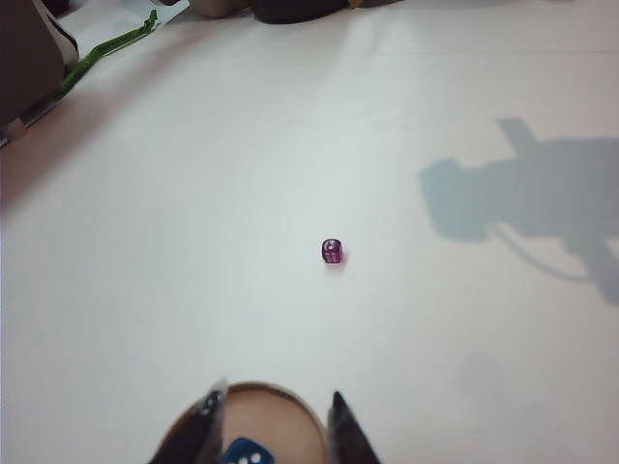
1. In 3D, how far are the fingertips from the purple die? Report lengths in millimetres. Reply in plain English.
Estimated at 190 millimetres.
